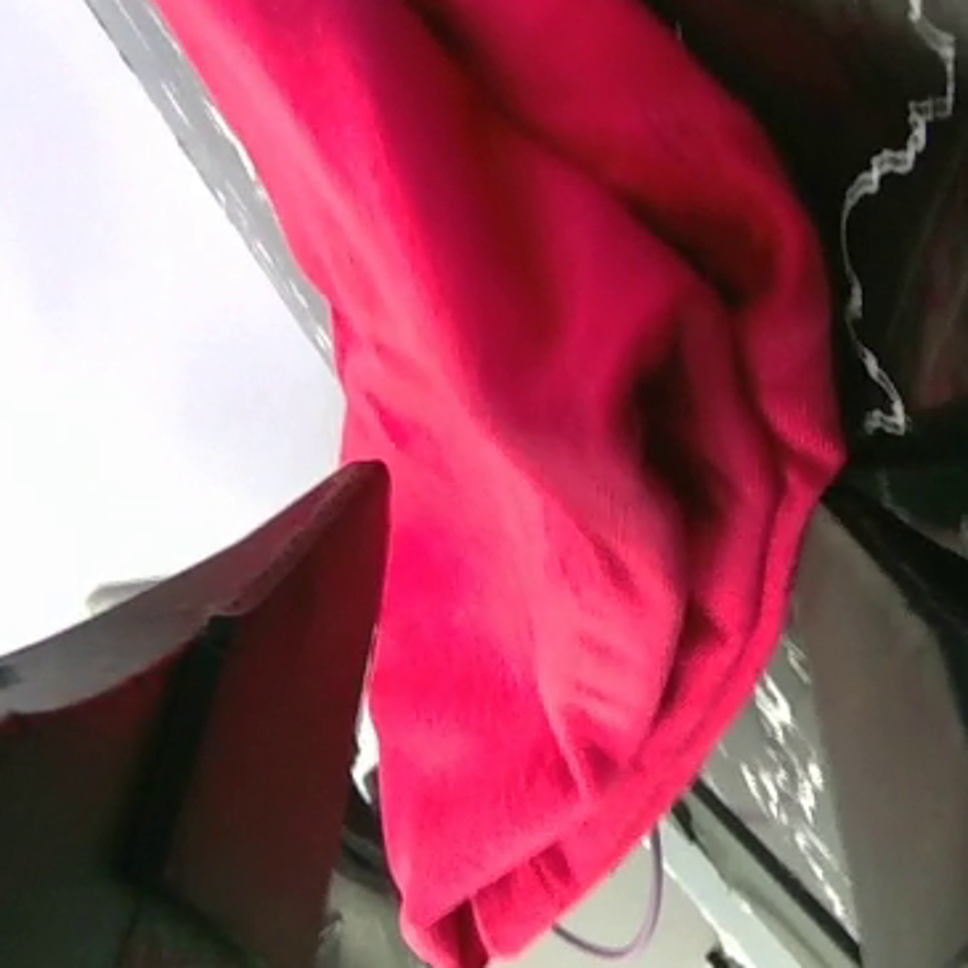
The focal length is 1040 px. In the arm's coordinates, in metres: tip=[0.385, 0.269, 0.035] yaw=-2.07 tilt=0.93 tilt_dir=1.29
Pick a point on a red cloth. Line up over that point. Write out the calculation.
Red cloth: at (552, 242)
Where the gripper would land: (722, 384)
Gap right in the image ≈ -0.009 m
Gap up in the image ≈ 0.044 m
Image right, in the arm's axes = (cos(yaw), sin(yaw)) = (cos(-2.07), sin(-2.07)) = (-0.479, -0.878)
Image up, in the arm's axes = (-sin(yaw), cos(yaw)) = (0.878, -0.479)
Move = gap right · image right + gap up · image up = -0.009 · (-0.479, -0.878) + 0.044 · (0.878, -0.479) = (0.043, -0.013) m
New position = tip + move = (0.385, 0.269) + (0.043, -0.013) = (0.428, 0.256) m
Distance to move = √(0.043² + (-0.013)²) = 0.045 m
Already lined up (within 0.02 m)? 0.045 ≥ 0.02, so no
